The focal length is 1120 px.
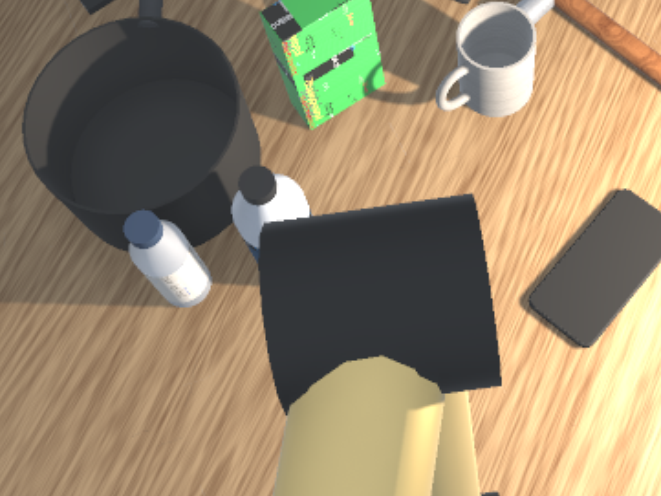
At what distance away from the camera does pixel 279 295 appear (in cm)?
50.9

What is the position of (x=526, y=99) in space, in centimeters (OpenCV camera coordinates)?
(19.3, -14.6, 109.1)

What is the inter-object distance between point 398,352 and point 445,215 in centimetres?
6.8

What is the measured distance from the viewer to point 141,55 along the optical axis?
3.647 feet

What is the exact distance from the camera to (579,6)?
43.28 inches

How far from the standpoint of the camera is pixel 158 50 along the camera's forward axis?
110.4 cm

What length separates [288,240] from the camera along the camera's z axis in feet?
1.722

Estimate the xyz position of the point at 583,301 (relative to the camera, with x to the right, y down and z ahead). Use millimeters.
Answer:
(231, 49, 1014)

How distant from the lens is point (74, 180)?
1130 mm

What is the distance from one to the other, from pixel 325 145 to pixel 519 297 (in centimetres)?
24.6

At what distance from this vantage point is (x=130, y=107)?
3.774 feet

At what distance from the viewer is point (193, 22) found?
1.181 meters

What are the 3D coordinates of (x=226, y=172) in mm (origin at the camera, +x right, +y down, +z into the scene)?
(-94, -68, 1016)

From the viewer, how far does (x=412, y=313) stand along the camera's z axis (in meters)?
0.502
